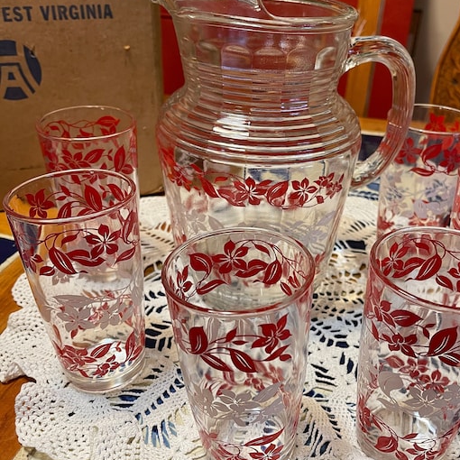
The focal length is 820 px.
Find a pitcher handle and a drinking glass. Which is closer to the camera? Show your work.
Pitcher handle: pixel (399, 100), depth ≈ 56.4 cm
Drinking glass: pixel (242, 340), depth ≈ 41.6 cm
Compare the depths: 41.6 < 56.4
Closer to the camera: drinking glass
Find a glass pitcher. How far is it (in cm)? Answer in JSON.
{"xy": [268, 109], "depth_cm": 51.0}
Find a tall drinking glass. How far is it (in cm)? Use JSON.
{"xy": [427, 340], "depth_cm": 42.3}
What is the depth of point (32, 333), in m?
0.521
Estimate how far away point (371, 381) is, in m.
0.450
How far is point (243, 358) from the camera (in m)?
0.424
